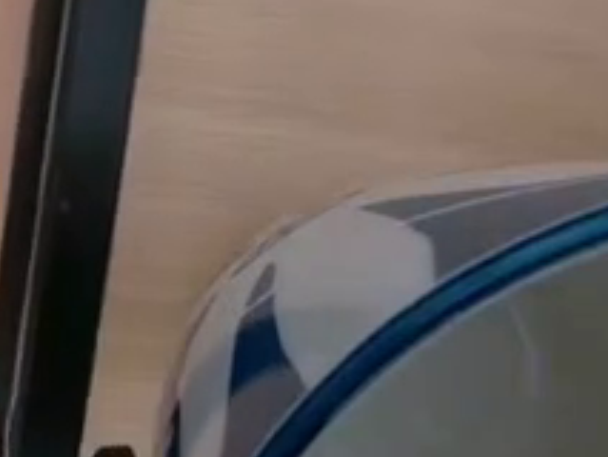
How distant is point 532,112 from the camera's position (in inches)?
8.36

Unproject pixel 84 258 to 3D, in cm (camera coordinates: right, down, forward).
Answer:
(-3.5, 0.5, 14.4)

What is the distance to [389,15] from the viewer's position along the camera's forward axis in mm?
201

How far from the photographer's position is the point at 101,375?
0.183 meters

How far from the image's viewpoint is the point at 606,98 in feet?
0.715

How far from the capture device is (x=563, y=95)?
21.4 cm

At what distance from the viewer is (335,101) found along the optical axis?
198 millimetres

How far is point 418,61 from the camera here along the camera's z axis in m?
0.203

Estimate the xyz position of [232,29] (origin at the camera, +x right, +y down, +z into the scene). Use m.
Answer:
(-0.015, -0.039, 0.190)

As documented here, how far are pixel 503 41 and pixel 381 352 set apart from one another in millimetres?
146

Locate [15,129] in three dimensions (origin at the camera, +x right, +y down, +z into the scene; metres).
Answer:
(-0.099, -0.035, 0.312)

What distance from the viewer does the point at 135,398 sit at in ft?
0.609

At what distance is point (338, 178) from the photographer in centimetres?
19.9
